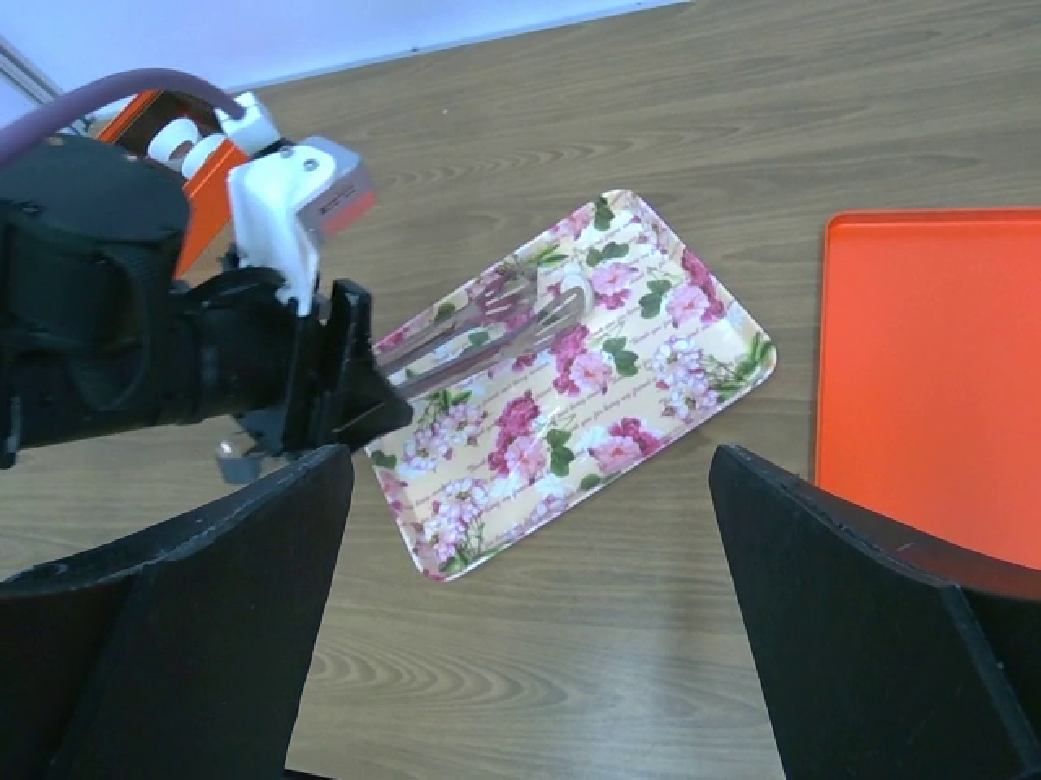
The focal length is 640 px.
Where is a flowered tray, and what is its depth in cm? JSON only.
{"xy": [514, 446], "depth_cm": 47.9}
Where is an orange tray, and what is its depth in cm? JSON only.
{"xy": [931, 312], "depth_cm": 42.7}
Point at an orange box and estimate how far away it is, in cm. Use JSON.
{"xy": [150, 109], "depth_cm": 75.2}
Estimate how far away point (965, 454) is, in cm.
38.8
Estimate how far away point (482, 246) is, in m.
0.570
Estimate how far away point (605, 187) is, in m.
0.554
